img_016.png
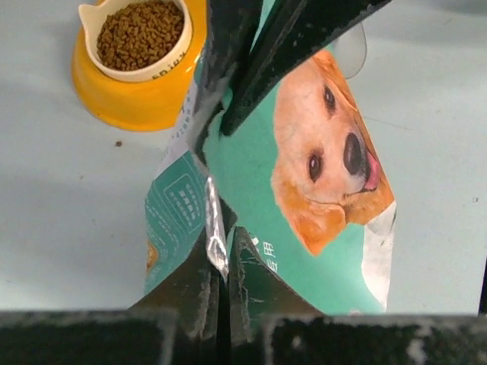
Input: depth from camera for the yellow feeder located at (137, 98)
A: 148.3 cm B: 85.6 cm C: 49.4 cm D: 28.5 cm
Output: C
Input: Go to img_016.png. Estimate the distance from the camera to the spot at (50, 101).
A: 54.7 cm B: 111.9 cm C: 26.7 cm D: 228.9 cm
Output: A
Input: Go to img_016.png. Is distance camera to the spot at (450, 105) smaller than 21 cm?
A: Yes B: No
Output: B
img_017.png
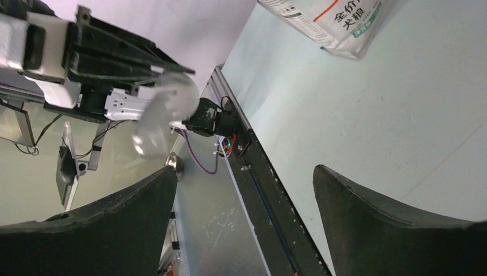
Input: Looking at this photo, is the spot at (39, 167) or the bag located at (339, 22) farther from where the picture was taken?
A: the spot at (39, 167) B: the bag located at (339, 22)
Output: A
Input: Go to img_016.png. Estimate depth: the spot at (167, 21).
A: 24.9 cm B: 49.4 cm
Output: B
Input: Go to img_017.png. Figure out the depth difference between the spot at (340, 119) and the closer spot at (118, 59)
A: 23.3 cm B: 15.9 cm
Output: B
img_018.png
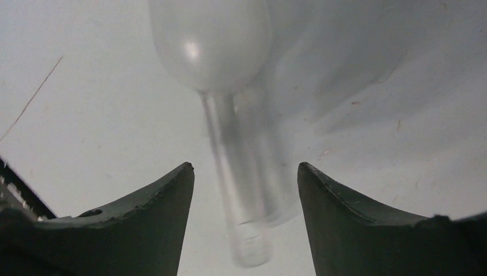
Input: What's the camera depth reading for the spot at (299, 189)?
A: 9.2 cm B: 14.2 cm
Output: B
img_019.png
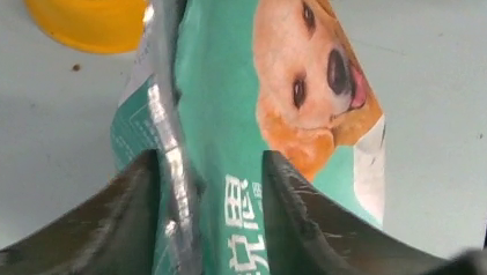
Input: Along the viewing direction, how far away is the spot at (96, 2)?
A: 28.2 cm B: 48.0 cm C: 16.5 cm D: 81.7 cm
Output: B
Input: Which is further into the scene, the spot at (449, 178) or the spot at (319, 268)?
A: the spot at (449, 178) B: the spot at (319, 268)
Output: A
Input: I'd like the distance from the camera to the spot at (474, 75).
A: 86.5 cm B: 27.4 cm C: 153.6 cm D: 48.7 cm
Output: D
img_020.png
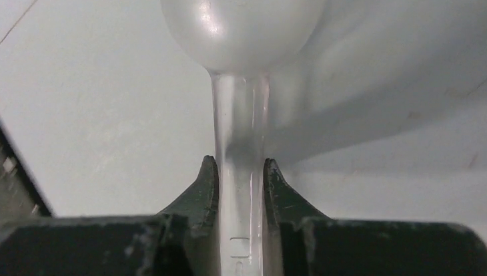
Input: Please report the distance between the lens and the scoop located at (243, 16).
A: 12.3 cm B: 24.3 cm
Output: A
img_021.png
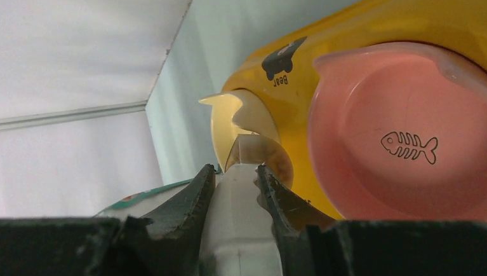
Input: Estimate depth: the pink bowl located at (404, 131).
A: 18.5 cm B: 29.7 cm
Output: A
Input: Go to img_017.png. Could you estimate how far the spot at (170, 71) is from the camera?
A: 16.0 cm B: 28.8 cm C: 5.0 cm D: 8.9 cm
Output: B
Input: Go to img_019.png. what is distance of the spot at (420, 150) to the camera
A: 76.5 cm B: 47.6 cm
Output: B
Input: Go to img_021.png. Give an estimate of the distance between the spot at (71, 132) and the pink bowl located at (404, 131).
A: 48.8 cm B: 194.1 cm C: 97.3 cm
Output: C
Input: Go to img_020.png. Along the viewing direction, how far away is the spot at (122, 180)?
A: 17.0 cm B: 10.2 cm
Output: A
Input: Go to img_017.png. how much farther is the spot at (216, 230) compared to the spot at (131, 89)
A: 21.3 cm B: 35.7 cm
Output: B
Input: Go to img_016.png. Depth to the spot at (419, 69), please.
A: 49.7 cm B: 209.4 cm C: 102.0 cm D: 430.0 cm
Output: A
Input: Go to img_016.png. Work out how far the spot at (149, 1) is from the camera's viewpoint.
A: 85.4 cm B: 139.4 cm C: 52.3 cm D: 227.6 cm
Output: C
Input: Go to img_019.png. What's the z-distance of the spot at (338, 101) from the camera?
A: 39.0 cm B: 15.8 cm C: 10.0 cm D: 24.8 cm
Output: D
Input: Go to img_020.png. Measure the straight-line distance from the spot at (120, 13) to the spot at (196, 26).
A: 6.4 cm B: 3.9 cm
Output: B
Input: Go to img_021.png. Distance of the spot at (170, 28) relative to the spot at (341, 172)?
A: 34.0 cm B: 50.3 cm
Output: B
